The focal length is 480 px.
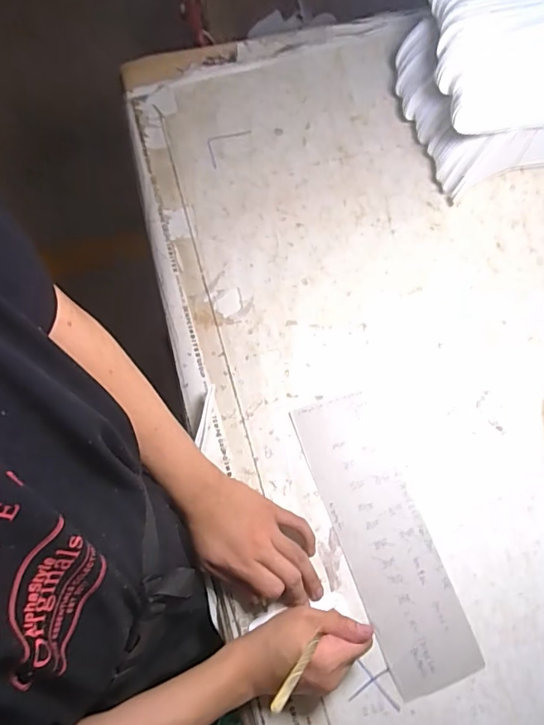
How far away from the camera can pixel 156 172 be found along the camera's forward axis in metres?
0.674

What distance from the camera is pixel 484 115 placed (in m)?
0.545

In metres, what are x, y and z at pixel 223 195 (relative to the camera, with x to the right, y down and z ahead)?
(-0.060, -0.206, 0.661)

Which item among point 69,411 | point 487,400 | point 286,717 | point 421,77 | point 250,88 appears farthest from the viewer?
point 250,88

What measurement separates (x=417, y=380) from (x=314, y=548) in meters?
0.222

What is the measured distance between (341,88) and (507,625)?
69.3 centimetres

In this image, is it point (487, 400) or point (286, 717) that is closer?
point (286, 717)

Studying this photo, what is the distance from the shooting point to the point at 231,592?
47.6cm

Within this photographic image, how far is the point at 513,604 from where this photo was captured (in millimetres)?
462

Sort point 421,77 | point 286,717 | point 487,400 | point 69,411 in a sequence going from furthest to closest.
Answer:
point 421,77 → point 487,400 → point 286,717 → point 69,411

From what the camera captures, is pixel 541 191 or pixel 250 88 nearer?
pixel 541 191

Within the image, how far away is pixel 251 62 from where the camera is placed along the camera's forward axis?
2.382 ft

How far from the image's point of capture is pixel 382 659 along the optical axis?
445mm

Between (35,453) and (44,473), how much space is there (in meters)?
0.014

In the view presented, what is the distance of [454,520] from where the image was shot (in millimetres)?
505

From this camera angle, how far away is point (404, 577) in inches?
18.68

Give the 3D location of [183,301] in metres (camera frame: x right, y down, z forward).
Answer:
(-0.105, -0.069, 0.608)

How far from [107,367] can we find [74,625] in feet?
0.594

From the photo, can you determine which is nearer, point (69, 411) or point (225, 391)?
point (69, 411)

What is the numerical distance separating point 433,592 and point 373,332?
0.976 ft

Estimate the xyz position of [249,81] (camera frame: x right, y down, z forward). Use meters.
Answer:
(-0.027, -0.365, 0.711)

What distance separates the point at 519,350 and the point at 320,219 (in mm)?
290

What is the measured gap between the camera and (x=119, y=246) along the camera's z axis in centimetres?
173.3
